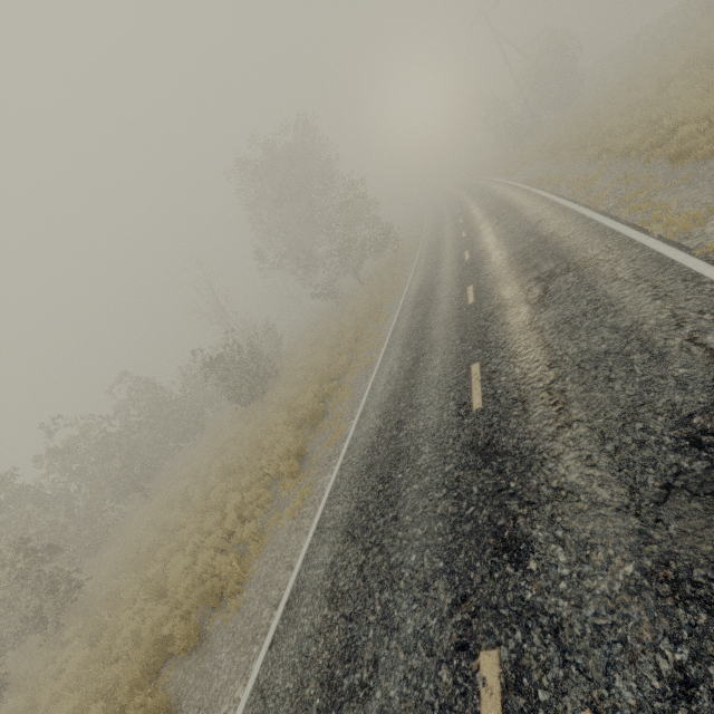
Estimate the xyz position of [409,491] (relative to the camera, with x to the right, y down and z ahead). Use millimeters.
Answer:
(823, 2089, 5547)

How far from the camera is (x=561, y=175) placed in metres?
15.6

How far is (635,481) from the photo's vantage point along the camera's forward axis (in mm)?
3430

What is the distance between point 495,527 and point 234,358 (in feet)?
66.7

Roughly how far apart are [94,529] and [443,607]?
2236 centimetres

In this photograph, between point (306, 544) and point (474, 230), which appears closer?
point (306, 544)

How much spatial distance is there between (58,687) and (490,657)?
11.4 meters

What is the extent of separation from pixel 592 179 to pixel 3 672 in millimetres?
24215

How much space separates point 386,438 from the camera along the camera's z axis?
24.4ft

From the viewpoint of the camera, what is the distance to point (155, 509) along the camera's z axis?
17234mm

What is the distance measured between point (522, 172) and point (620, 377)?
80.5 ft

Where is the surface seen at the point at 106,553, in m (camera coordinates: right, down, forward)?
(-12.23, 9.62, 17.44)

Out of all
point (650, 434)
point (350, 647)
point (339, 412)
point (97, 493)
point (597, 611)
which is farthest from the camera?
point (97, 493)

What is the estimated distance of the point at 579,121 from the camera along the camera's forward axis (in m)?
22.5

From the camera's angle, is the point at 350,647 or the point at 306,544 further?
the point at 306,544

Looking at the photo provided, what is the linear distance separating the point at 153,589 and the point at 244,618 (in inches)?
188

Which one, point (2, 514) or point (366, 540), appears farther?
point (2, 514)

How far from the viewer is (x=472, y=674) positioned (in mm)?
3068

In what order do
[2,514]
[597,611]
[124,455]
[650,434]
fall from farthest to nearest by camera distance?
[124,455]
[2,514]
[650,434]
[597,611]

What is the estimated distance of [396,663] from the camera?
3596mm

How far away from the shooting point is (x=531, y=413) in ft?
16.7

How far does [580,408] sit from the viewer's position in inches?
179

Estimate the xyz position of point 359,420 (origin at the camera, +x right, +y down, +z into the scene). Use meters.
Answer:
(0.07, 1.65, 9.34)
